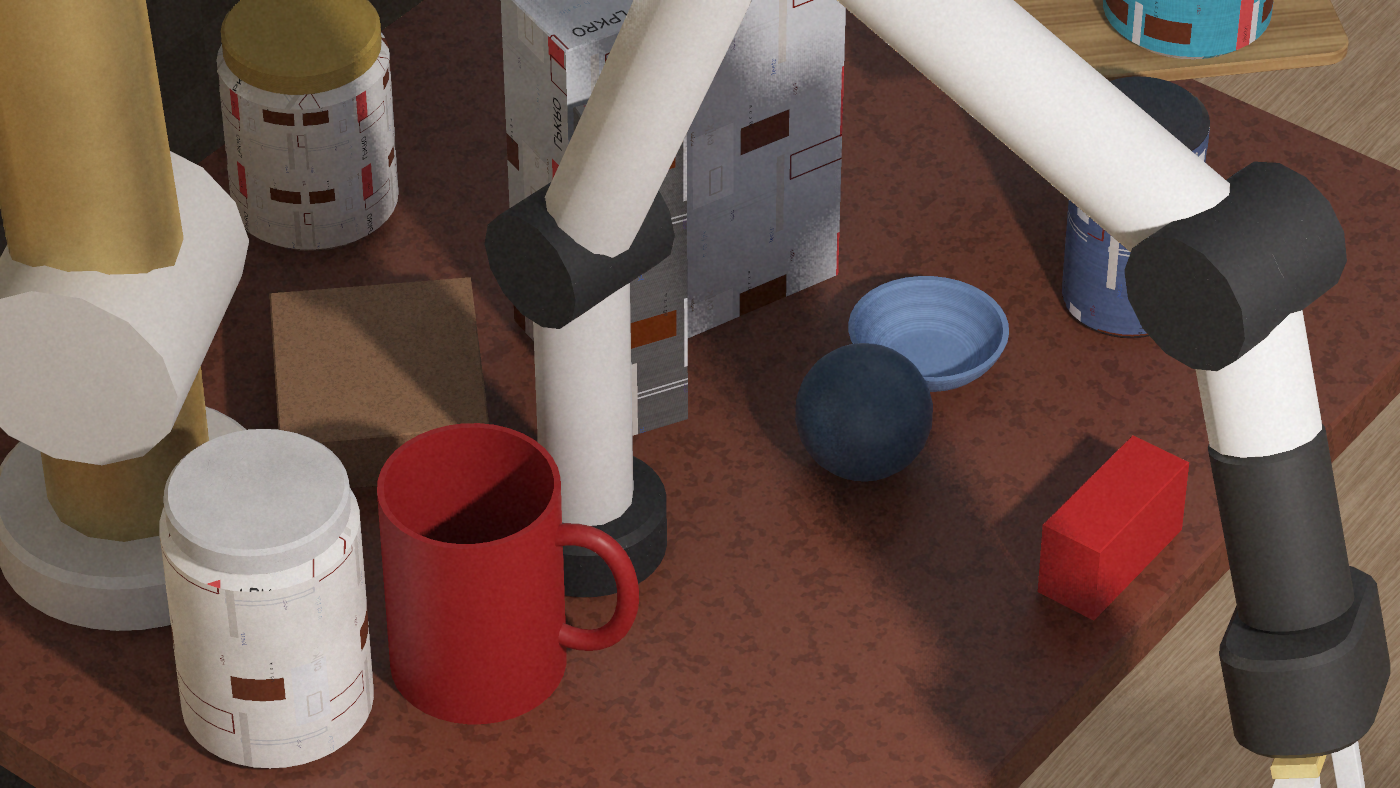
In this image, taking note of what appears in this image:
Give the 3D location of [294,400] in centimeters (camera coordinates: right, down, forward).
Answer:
(-19.7, 0.3, 195.3)

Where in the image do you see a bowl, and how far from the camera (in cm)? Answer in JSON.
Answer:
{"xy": [934, 327], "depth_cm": 203.6}

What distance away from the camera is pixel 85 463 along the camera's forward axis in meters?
1.848

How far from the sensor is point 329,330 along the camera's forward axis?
1.992 metres

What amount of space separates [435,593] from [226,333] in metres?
0.307

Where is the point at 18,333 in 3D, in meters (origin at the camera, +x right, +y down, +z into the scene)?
(-0.301, -0.027, 1.778)

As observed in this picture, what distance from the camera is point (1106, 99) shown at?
152.4cm

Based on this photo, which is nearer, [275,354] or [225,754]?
[225,754]

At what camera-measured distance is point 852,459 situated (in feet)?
6.307

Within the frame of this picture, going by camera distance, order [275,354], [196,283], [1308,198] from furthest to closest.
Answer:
[275,354], [196,283], [1308,198]

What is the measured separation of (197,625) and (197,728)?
73mm

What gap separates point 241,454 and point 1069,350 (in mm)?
469

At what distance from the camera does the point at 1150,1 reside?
204.0 centimetres

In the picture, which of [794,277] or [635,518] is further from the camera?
[794,277]

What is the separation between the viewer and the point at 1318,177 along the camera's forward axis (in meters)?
2.133

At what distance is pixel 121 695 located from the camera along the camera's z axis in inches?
72.93

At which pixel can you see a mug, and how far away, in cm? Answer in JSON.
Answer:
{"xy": [486, 597], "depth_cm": 178.5}

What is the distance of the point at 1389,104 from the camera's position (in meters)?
3.319

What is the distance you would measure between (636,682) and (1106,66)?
432mm
